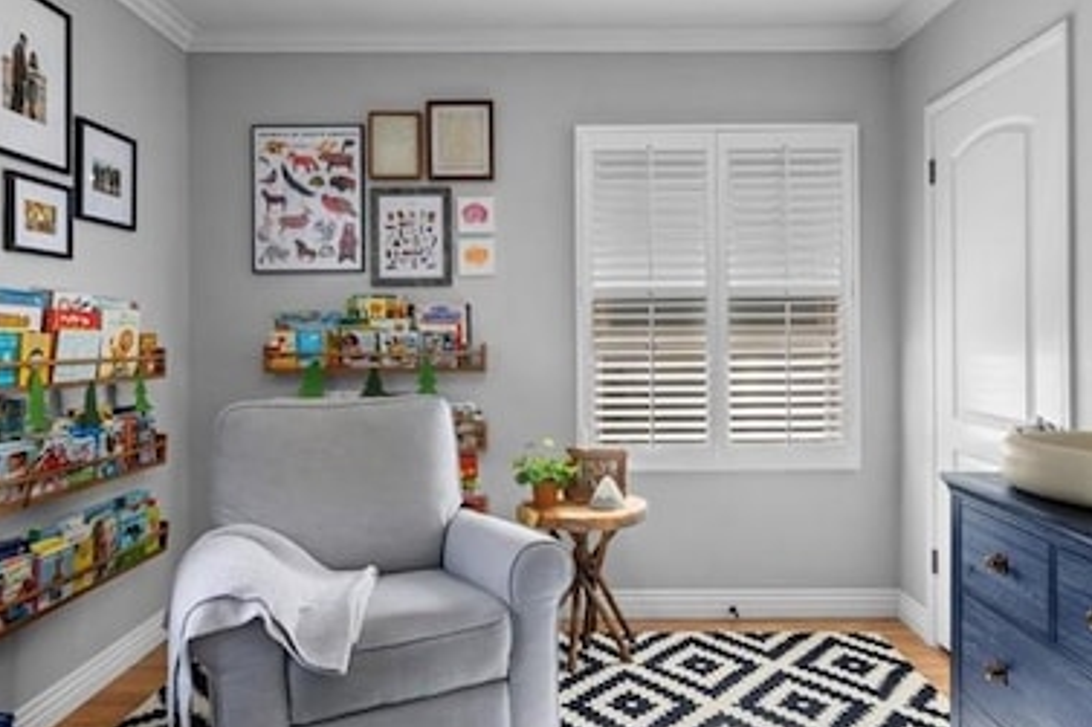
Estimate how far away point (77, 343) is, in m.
2.678
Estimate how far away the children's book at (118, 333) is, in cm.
294.3
